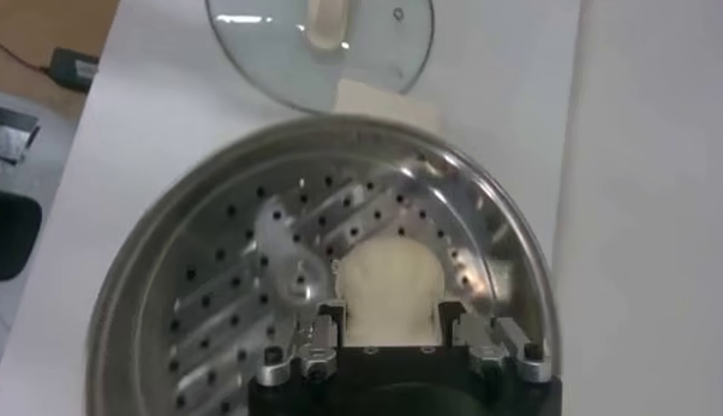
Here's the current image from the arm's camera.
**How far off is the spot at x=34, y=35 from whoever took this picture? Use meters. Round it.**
Estimated at 1.10 meters.

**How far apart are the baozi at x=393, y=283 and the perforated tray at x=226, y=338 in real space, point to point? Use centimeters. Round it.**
Roughly 14 centimeters in a straight line.

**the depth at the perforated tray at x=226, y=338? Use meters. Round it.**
Roughly 0.29 meters.

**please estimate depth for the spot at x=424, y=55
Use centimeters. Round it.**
The camera is 52 centimeters from the spot at x=424, y=55.

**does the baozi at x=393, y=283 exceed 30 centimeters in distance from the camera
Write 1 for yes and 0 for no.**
0

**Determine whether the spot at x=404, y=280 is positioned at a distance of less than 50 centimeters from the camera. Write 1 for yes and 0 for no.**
1

